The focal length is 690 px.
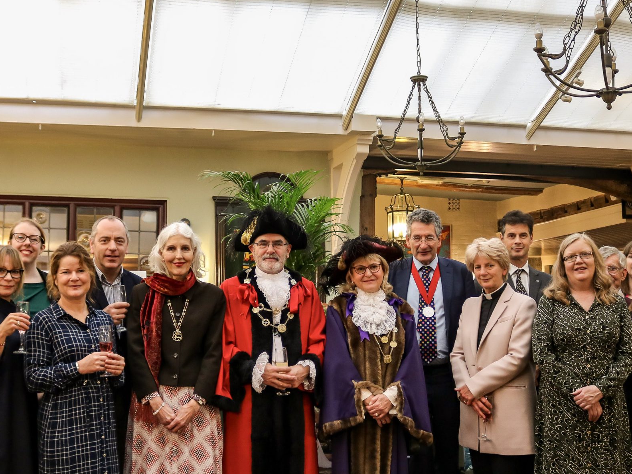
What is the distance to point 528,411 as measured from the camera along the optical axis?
3353 millimetres

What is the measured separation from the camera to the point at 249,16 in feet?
21.8

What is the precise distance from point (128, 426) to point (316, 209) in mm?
2871

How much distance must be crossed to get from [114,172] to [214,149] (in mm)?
1173

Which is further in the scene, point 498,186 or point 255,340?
point 498,186

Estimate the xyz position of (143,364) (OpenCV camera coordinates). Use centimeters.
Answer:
(-75, 56, 296)

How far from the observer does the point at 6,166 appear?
24.6 feet

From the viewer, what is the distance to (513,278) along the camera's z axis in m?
4.10

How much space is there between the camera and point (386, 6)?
22.1 ft

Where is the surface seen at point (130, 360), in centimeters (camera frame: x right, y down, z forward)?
(-81, 54, 298)

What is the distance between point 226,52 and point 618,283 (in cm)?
423

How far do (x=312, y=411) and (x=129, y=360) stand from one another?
0.89 metres

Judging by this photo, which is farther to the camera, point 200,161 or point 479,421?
point 200,161

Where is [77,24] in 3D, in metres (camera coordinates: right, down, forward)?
(-2.22, -1.97, 6.39)

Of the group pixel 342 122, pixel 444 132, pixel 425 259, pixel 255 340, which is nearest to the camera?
pixel 255 340

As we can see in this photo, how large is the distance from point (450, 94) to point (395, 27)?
1.05 m

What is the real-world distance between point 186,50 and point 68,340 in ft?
14.9

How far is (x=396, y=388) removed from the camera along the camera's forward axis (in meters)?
3.22

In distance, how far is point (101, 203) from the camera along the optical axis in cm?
774

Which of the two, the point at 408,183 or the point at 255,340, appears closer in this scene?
the point at 255,340

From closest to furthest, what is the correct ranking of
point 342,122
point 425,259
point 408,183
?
point 425,259, point 342,122, point 408,183

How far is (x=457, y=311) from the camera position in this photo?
3808 millimetres

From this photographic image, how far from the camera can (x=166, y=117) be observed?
712 centimetres
